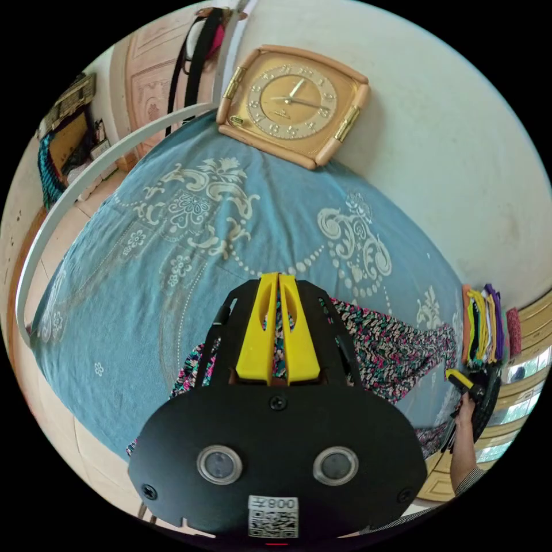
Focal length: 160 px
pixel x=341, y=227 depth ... 431 mm.
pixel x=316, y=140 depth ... 422 mm.
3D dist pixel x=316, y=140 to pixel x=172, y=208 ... 502 mm.
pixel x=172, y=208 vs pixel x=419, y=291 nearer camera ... Pixel x=172, y=208.
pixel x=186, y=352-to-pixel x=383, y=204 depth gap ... 323 mm.
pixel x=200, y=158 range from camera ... 377 mm.
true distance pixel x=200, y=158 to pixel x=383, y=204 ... 707 mm.
